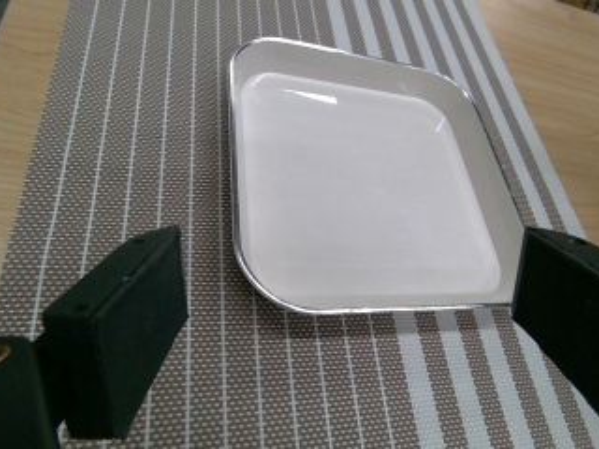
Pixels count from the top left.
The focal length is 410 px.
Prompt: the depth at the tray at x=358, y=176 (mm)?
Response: 214 mm

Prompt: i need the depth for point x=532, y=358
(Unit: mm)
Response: 194 mm

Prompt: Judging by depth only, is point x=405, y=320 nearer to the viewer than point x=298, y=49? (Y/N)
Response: Y

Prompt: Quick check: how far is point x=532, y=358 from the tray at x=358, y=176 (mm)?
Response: 125 mm

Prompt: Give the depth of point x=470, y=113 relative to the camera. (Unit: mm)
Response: 246 mm

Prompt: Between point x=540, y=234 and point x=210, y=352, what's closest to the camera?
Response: point x=540, y=234

